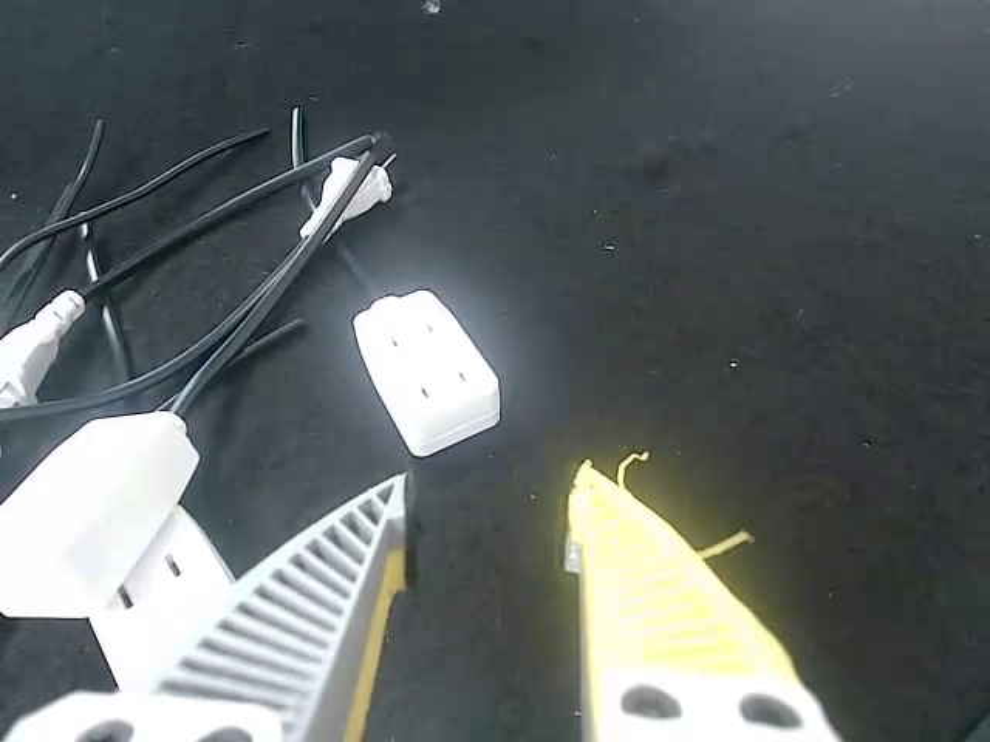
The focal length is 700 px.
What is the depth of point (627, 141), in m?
0.308
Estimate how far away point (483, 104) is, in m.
0.323
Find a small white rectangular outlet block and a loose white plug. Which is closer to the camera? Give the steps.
Small white rectangular outlet block: pixel (426, 376), depth ≈ 20.3 cm
Loose white plug: pixel (372, 189), depth ≈ 27.0 cm
Comparison: 20.3 < 27.0
Closer to the camera: small white rectangular outlet block
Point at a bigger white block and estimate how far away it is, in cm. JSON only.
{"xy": [93, 493], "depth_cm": 16.1}
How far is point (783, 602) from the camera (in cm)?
18.8
